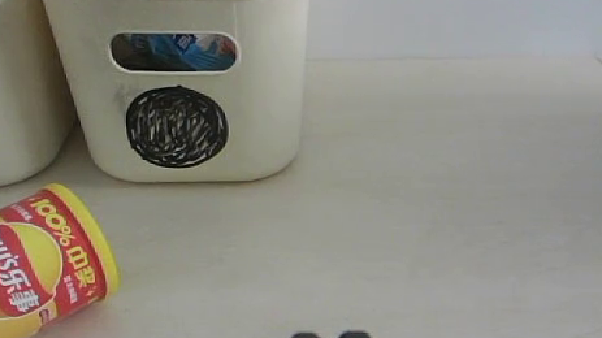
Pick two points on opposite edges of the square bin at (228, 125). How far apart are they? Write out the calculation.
Actual size ≈ 15.7 cm
Edges: (60, 51), (304, 51)
Size in pixels = 304 − 60 = 244 px
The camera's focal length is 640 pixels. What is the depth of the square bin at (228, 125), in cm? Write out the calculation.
Depth = focal length × actual size ÷ size in pixels = 640 × 15.7 ÷ 244 = 41.2 cm
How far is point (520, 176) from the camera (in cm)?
49.4
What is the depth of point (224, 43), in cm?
43.0
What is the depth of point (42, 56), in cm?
44.3
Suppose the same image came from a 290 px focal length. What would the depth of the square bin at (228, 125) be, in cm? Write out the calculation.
Depth = focal length × actual size ÷ size in pixels = 290 × 15.7 ÷ 244 = 18.7 cm
